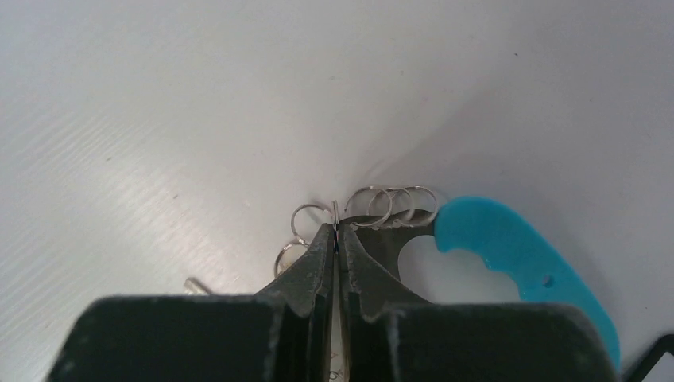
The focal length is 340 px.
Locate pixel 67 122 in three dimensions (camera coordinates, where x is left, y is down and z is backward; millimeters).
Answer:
(133, -34, -165)

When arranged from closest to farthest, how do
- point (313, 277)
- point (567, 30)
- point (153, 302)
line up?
point (153, 302)
point (313, 277)
point (567, 30)

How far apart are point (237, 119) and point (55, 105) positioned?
9.0cm

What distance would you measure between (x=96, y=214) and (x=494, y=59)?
0.21m

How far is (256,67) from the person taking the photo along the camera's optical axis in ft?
0.54

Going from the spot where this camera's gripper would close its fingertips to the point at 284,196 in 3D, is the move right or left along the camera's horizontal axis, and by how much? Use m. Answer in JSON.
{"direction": "left", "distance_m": 0.025}

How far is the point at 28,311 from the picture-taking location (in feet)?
0.56

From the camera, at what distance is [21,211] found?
16.9 cm

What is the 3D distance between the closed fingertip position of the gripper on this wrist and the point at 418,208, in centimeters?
4.5

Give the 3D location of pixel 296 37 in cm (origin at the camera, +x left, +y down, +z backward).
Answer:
(2.1, -7.3, -16.2)

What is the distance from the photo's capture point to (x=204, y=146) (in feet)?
0.54

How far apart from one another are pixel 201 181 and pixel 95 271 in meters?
0.07

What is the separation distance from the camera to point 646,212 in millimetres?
167

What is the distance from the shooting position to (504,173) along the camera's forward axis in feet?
0.54

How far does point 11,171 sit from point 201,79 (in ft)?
0.35

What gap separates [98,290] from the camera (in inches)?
6.73

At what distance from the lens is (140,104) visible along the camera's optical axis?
0.17 m

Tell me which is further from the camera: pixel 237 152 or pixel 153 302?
pixel 237 152

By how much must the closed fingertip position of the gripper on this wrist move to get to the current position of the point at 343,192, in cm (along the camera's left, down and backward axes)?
(-0.4, -1.6, -1.8)

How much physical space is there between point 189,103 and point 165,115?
1.3 centimetres

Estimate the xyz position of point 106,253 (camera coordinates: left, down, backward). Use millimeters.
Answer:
(117, 31, -170)

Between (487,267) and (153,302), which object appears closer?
(153,302)

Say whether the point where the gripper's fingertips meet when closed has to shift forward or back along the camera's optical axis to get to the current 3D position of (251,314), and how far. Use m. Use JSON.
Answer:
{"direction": "back", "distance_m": 0.117}

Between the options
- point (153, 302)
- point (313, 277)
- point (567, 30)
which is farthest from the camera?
point (567, 30)

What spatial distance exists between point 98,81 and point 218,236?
95mm

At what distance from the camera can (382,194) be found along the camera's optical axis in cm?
16.7
